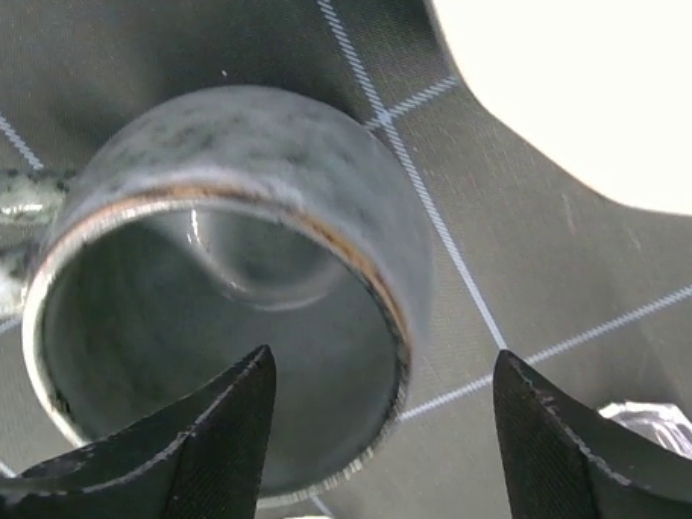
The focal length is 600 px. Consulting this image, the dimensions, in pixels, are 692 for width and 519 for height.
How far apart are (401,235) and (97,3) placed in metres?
0.117

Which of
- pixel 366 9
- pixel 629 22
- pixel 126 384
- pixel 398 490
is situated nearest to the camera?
pixel 629 22

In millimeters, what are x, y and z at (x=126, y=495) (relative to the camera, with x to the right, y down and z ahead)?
(-24, 26, 66)

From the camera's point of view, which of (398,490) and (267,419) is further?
(398,490)

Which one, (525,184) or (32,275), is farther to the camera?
(525,184)

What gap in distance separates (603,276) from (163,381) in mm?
154

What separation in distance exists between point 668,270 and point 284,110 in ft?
0.504

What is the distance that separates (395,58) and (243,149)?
3.19 inches

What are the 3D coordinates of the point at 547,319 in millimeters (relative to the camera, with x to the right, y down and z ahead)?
(76, 23, 218)

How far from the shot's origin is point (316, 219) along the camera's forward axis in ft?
0.370

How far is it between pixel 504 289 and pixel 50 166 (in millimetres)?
159

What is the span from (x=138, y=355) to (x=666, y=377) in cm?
19.7

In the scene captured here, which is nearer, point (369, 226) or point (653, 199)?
point (653, 199)

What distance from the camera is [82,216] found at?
115 millimetres

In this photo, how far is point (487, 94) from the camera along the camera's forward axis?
76 mm

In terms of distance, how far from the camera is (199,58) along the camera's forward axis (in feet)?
0.609

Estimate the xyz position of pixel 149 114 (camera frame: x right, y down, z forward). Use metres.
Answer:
(-0.045, -0.033, 0.142)

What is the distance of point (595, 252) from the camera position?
207 mm

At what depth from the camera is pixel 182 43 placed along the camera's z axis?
184 mm

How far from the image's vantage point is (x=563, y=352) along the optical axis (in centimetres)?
22.4

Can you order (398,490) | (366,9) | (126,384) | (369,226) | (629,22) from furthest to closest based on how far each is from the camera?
(398,490) > (366,9) > (126,384) > (369,226) > (629,22)

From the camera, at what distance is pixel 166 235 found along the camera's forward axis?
0.204 metres

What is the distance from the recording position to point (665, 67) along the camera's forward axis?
7.3 centimetres
